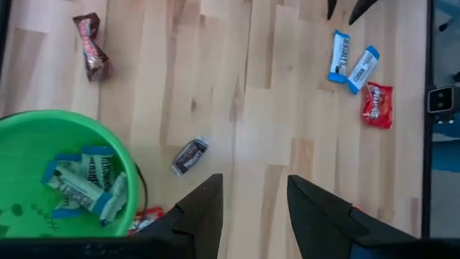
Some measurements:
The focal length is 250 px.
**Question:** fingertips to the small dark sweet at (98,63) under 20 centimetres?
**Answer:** No

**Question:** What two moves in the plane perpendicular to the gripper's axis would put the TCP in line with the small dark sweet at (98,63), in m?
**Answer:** Left 0.207 metres / up 0.039 metres

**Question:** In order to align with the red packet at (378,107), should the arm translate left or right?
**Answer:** Right

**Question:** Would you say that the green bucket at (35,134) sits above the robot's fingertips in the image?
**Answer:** Yes

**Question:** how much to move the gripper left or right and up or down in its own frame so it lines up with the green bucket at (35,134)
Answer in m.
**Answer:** Left 0.229 metres / down 0.031 metres

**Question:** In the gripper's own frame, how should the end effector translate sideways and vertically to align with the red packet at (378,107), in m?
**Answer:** Right 0.252 metres / down 0.041 metres

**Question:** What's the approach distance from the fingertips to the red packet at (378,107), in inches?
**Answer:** 13.8 inches

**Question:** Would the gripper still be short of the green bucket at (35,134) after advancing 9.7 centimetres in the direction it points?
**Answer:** Yes

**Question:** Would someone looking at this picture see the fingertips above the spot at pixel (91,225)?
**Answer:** Yes

